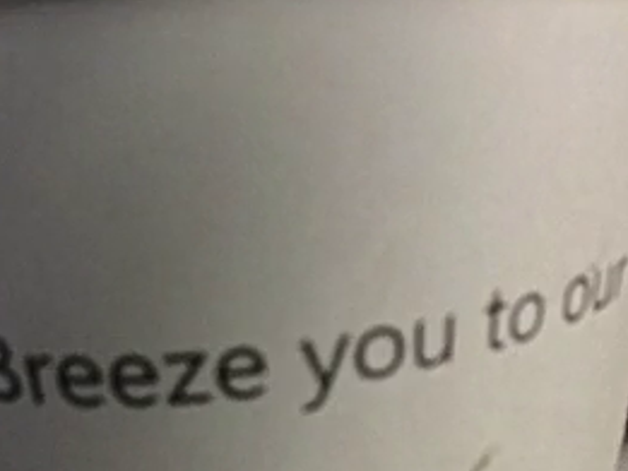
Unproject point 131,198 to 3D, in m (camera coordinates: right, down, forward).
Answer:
(-0.011, -0.002, 0.047)

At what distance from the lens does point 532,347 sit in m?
0.06

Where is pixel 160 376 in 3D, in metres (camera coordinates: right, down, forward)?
(-0.010, 0.009, 0.051)

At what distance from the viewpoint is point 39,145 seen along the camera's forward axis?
0.05 metres

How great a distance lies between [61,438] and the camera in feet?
0.17

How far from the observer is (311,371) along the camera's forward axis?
52 millimetres

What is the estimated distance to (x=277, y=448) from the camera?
0.05m

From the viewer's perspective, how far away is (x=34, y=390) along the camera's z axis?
0.171ft

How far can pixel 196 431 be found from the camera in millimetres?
52

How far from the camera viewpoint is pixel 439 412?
5.6 centimetres

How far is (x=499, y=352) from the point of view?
5.7 centimetres

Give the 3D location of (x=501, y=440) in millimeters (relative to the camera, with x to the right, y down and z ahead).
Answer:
(14, 16, 59)
